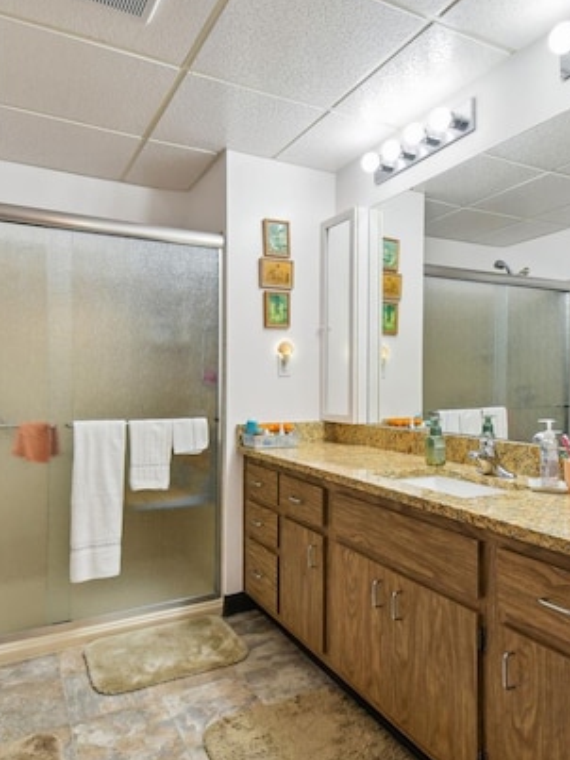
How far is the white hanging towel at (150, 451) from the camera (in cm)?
249.0
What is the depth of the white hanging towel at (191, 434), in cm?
258.6
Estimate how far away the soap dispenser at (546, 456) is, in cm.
168.9
